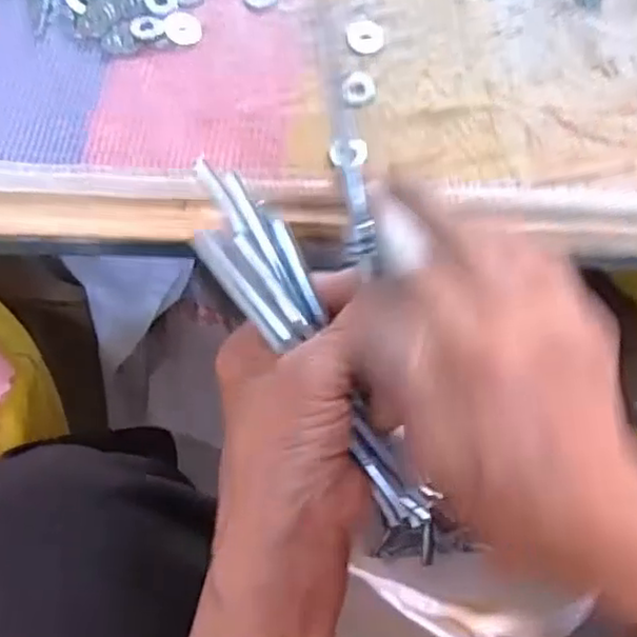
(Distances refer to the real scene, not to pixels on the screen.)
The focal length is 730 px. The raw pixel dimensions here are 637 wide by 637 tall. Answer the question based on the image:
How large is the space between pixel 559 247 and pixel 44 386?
12.87 inches

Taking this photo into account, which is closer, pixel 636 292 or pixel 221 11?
pixel 221 11

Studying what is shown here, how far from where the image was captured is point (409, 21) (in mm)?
404

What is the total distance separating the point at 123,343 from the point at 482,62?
31.1cm

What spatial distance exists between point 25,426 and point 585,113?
357mm

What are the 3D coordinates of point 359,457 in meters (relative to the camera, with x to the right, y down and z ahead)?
(0.017, 0.057, 0.295)

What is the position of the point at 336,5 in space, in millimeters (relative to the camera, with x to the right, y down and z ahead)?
(10, -176, 411)

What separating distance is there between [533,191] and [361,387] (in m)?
0.141

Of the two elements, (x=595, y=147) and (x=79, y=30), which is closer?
(x=595, y=147)

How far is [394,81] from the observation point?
0.384 meters

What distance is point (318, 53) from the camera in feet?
1.299

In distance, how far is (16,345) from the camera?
0.450 m

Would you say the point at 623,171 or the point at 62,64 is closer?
the point at 623,171

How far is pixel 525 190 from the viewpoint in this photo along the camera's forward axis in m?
0.347

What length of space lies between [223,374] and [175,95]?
0.554 ft

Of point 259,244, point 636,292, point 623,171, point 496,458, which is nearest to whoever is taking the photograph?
point 496,458

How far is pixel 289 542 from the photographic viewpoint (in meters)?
0.268

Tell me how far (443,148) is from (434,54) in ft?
0.216

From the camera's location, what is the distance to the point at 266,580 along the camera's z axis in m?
0.266

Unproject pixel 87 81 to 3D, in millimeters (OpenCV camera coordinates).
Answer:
(-127, -130, 400)

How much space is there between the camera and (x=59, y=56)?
410 mm

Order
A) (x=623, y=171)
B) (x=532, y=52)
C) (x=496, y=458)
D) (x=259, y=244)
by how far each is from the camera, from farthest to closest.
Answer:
1. (x=532, y=52)
2. (x=623, y=171)
3. (x=259, y=244)
4. (x=496, y=458)

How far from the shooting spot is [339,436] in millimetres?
276
